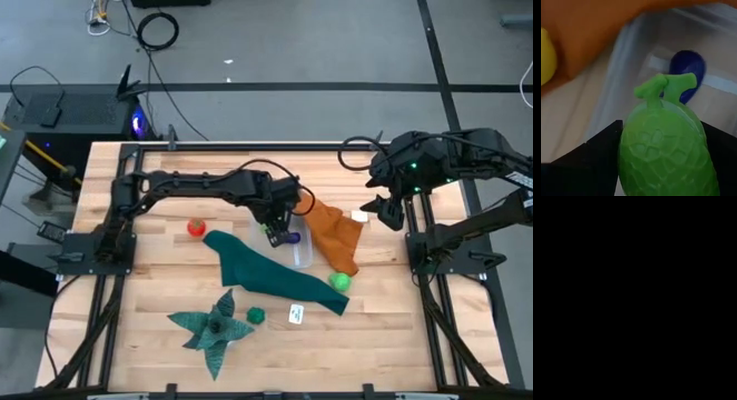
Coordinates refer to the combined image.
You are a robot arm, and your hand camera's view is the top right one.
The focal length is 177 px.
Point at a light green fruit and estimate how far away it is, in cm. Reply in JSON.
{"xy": [666, 143], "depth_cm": 7.1}
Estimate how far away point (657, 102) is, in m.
0.084
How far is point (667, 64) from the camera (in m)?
0.187
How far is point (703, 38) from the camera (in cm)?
19.0
